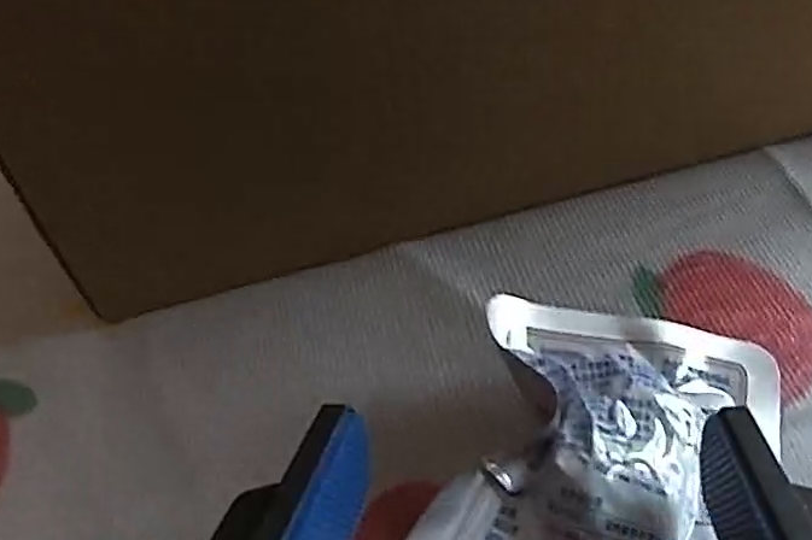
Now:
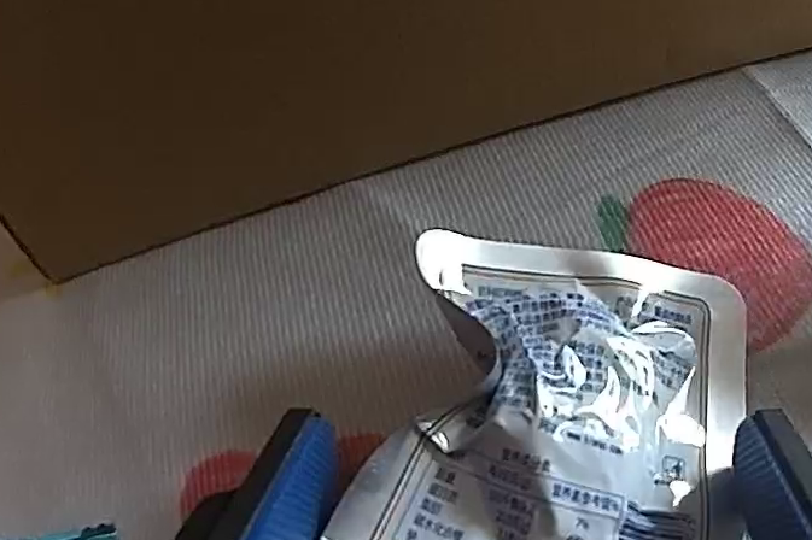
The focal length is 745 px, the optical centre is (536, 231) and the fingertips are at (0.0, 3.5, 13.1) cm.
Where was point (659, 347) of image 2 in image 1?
[701, 405]
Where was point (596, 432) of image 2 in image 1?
[644, 475]
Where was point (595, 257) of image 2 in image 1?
[644, 324]
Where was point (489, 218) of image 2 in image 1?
[531, 284]
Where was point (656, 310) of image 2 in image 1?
[699, 372]
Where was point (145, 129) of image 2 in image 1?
[213, 184]
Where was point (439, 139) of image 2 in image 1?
[482, 208]
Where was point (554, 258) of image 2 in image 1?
[608, 324]
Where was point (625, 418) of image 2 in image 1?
[670, 465]
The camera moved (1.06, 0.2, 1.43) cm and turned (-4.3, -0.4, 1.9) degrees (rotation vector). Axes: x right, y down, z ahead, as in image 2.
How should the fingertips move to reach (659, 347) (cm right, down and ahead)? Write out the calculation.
In image 1: (701, 405)
Lens distortion: too large to triangulate
Depth ≈ 12.8 cm
Right of the camera = (x - centre x) * depth / focal length = (659 - 536) * 12.8 / 745 = 2.1 cm
Down from the camera = (y - centre y) * depth / focal length = (347 - 231) * 12.8 / 745 = 2.0 cm
Offset = (right, down, depth) - fingertips = (2.1, 2.0, 12.8) - (0.0, 3.5, 13.1) = (2.1, -1.5, -0.3) cm
Is that point where the fingertips would close? maybe
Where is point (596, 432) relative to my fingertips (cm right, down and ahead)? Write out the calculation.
In image 1: (644, 475)
Lens distortion: small
Corrected for the turn = (644, 475) rotated by (4.3, 0.4, -1.9) degrees = (654, 411)
Parallax in x = 654 - 596 = 58 px
Pixels from centre = 654 - 536 = 118 px
Depth = (focal length * move right - pixels from centre * move ahead) / parallax = (745 * 1.06 - 118 * 1.43) / 58 = (789.7 - 168.74) / 58 = 620.96 / 58 = 10.7 cm
Right of the camera = (x - centre x) * depth / focal length = (596 - 536) * 10.7 / 745 = 0.9 cm
Down from the camera = (y - centre y) * depth / focal length = (432 - 231) * 10.7 / 745 = 2.9 cm
Offset = (right, down, depth) - fingertips = (0.9, 2.9, 10.7) - (0.0, 3.5, 13.1) = (0.9, -0.6, -2.4) cm
Is that point where the fingertips would close? maybe
